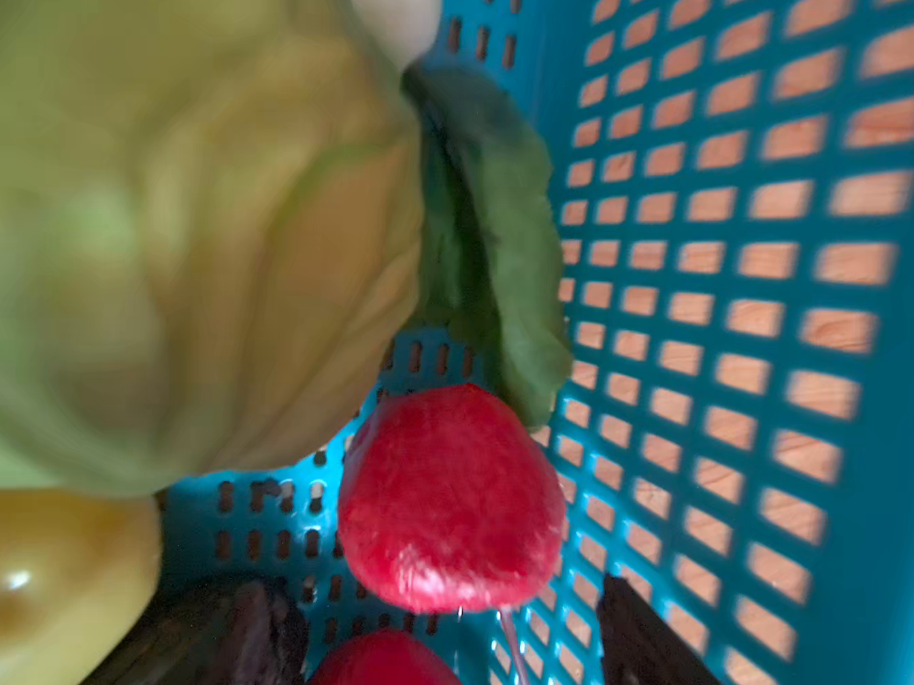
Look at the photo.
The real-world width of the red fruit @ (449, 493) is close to 54 mm.
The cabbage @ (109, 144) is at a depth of 43 mm.
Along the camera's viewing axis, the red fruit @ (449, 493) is 103 mm out.
